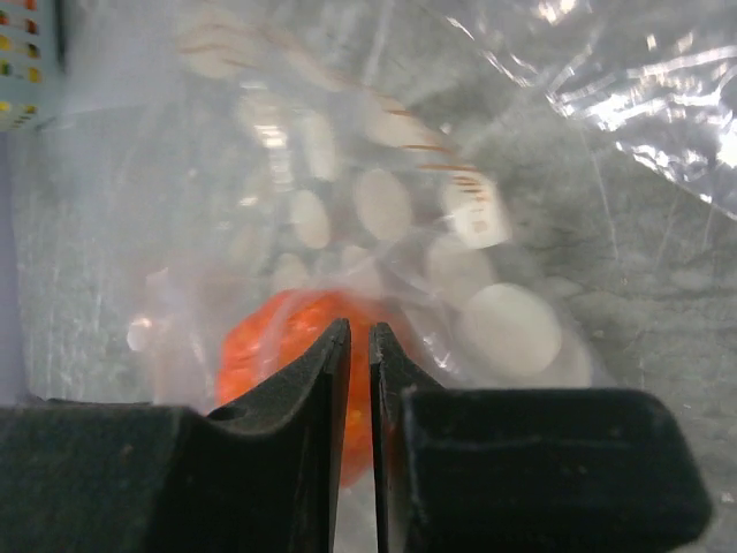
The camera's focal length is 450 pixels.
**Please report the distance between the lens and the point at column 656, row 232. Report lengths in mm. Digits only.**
136

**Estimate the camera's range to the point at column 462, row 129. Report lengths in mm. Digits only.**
176

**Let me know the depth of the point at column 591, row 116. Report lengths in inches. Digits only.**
5.7

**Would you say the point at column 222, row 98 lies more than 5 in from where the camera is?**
yes

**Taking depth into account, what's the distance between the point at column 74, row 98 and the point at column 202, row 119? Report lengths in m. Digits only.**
0.253

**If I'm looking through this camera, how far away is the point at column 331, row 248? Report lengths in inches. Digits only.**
8.7

